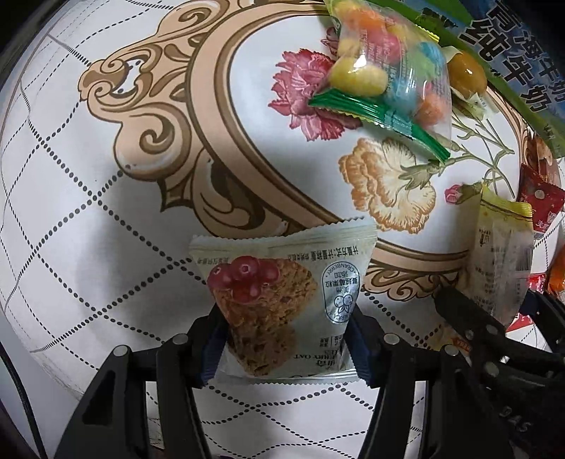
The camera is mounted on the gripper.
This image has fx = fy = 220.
Question: Need to know the nearer one: the spot at (229, 94) or the spot at (434, 272).
Answer: the spot at (229, 94)

Question: I'd like the distance from the camera to the spot at (279, 188). Give it in cm.
Answer: 10.1 cm

Question: Is the camera closer to the spot at (383, 355) than to the spot at (255, 343)?
Answer: yes

Question: How far is the spot at (279, 369) from me, looking through this camera in cm?
Answer: 8.8 cm

